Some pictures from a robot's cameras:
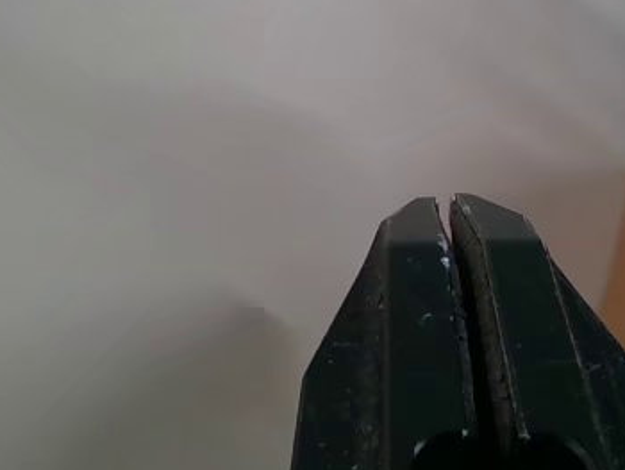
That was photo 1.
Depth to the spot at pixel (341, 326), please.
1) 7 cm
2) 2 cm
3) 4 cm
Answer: 1
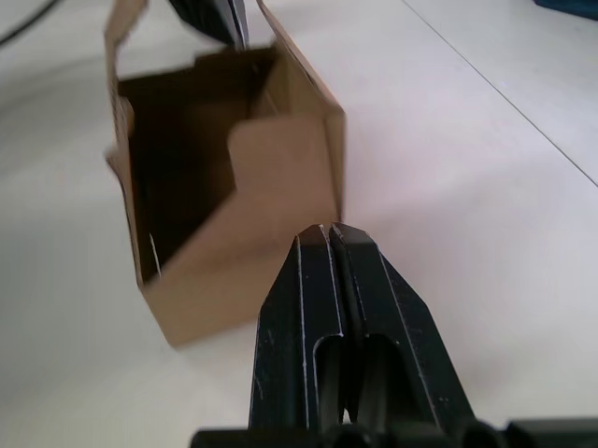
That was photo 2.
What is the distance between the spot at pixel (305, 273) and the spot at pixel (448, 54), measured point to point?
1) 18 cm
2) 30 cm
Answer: 2
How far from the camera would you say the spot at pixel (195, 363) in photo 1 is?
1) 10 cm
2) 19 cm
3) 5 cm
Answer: 1
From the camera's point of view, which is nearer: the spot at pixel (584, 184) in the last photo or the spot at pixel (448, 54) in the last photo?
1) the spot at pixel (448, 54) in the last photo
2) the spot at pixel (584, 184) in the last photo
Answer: 2
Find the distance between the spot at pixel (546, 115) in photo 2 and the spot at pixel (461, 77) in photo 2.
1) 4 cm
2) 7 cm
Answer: 2
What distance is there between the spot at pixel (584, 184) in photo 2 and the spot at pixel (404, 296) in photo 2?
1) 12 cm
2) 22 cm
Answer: 2
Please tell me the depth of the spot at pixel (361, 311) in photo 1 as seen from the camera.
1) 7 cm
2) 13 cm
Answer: 1
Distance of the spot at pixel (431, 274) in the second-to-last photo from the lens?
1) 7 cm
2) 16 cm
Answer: 1
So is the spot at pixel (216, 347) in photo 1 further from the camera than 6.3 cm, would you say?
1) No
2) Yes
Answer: 2
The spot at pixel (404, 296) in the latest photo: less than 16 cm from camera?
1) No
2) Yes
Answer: 2
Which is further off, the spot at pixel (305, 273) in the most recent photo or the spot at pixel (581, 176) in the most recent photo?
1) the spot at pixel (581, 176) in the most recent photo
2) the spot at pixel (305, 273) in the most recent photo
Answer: 1
